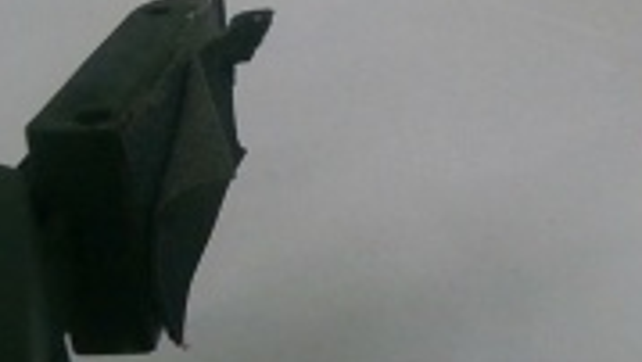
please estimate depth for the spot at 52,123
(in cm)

7.8 cm

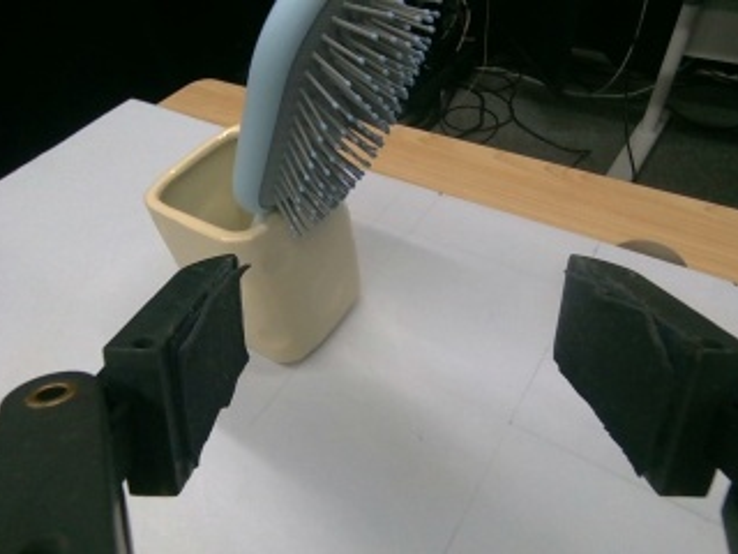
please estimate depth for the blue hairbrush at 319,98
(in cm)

16.5 cm

